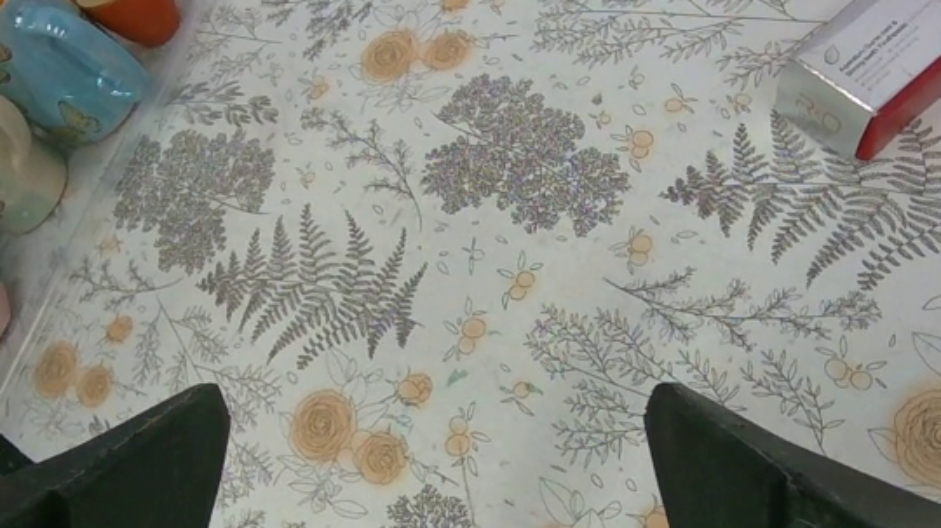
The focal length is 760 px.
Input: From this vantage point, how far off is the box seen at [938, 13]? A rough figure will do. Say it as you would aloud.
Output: thirty-one centimetres
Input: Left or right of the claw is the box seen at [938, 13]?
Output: right
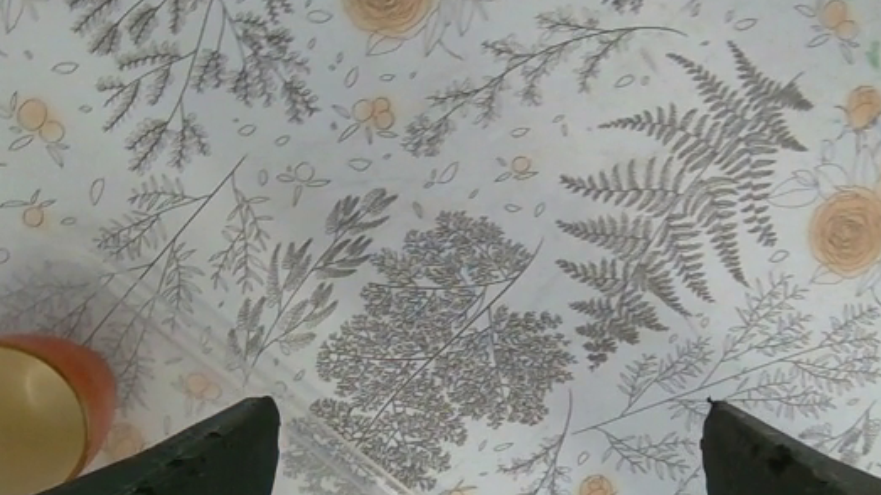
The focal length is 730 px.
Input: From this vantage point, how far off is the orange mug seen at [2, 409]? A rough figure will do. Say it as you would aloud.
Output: twenty-seven centimetres
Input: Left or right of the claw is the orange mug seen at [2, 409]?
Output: left
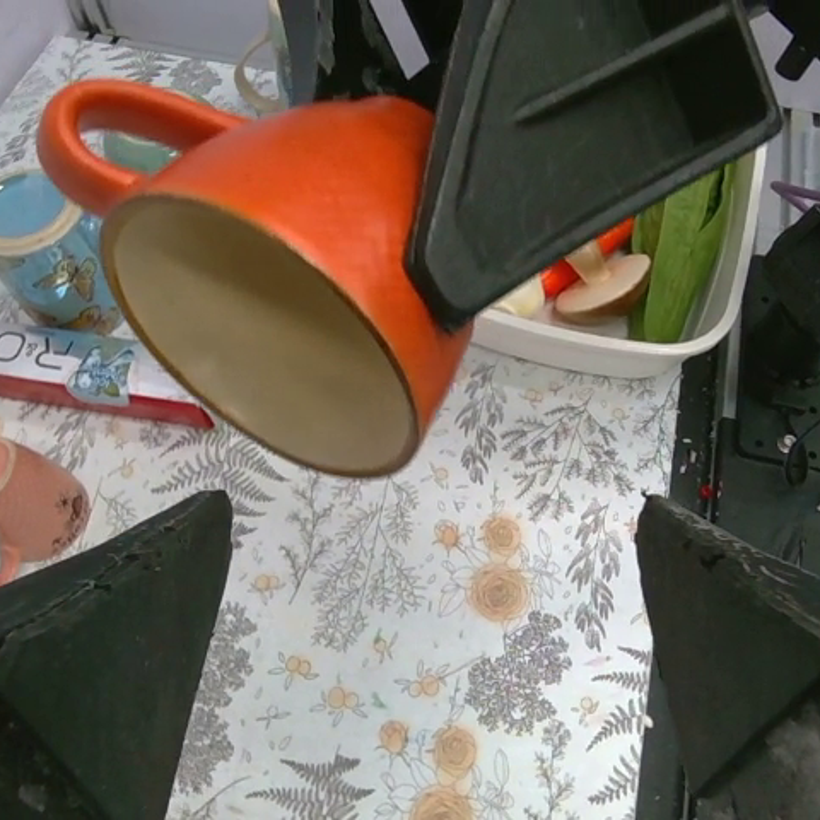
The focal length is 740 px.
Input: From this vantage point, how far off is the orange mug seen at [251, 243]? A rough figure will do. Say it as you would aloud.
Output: eleven centimetres
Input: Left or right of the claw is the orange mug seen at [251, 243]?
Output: left
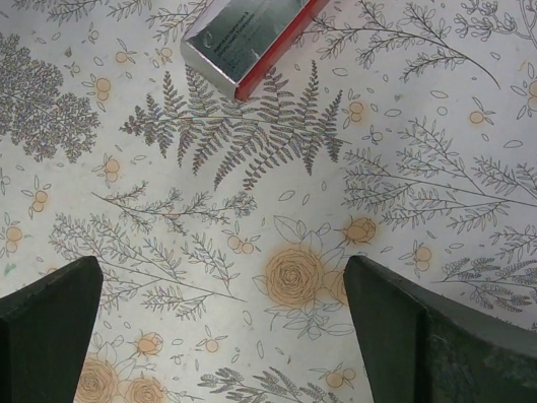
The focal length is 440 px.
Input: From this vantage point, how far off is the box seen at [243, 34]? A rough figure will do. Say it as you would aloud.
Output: twenty-seven centimetres
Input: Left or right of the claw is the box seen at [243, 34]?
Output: right
